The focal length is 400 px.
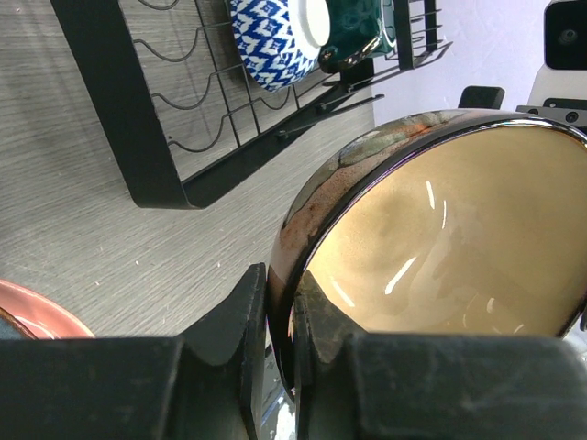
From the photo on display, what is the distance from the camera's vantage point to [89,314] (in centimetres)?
25.9

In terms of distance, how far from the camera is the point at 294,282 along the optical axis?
0.112m

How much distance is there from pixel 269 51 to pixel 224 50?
39 mm

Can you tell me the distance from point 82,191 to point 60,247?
1.52 inches

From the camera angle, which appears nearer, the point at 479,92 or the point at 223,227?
the point at 479,92

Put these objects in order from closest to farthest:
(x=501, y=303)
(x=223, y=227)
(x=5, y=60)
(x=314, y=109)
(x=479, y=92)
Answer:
(x=501, y=303), (x=5, y=60), (x=479, y=92), (x=223, y=227), (x=314, y=109)

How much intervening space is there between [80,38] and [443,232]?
215 mm

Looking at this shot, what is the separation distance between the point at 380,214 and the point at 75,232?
19.3 cm

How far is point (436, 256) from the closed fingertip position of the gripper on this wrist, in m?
0.081

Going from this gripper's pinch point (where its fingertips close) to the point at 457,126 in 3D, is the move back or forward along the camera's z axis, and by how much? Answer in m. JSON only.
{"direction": "back", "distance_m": 0.039}

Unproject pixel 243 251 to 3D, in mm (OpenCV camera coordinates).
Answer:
(-52, 33, 410)

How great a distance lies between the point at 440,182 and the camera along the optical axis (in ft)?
0.543

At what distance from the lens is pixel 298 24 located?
0.346 metres

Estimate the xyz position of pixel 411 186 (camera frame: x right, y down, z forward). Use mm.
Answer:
(50, -14, 169)

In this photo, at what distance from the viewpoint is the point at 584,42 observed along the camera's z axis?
21.6 centimetres

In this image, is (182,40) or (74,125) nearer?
(74,125)

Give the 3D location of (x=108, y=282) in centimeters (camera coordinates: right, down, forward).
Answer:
(-12.9, 4.4, 27.1)

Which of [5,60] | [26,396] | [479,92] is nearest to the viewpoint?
[26,396]

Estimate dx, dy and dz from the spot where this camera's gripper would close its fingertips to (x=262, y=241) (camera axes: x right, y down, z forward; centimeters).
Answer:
(-2.8, 0.5, 29.3)

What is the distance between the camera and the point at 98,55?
21.2 cm

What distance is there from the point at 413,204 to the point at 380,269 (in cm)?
3.5

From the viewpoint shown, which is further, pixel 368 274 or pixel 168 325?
pixel 168 325

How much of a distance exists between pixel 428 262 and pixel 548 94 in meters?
0.138

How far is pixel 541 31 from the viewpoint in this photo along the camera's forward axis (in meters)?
0.641

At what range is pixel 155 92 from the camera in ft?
0.970

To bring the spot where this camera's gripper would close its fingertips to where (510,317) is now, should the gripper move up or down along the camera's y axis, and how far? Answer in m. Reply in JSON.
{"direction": "down", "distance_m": 0.024}

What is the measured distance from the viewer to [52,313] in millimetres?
183
